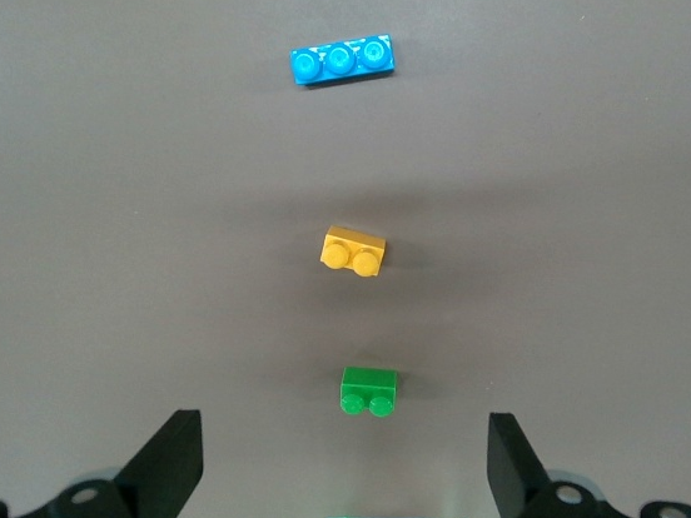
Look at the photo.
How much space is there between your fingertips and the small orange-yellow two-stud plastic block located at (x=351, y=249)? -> Approx. 34.0 cm
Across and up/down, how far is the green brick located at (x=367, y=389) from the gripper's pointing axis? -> 0.3 cm to the left, 14.3 cm down
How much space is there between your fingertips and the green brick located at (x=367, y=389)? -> Approx. 40.3 cm
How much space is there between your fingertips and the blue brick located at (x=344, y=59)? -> Approx. 35.3 cm
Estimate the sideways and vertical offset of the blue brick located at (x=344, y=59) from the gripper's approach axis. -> 2.0 cm to the left, 20.0 cm up
